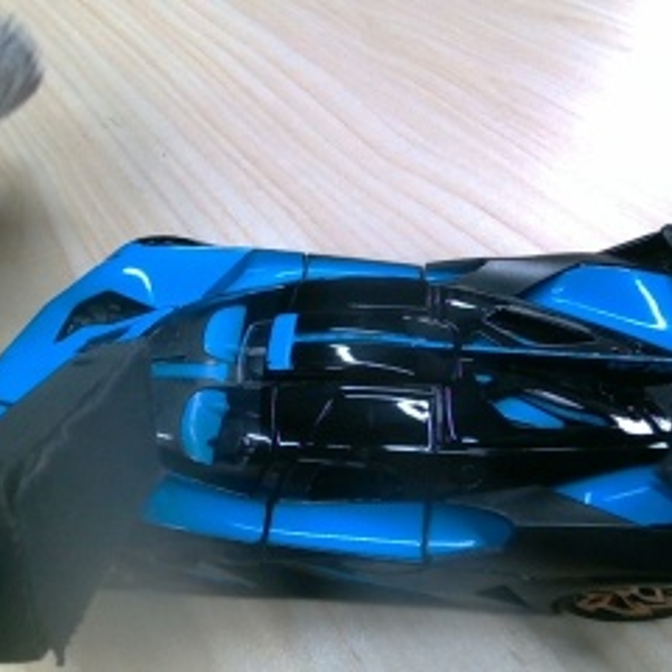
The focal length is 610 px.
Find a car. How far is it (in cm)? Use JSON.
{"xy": [413, 413], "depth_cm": 9.5}
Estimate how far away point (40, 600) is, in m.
0.061
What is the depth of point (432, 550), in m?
0.091
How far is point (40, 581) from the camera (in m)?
0.061
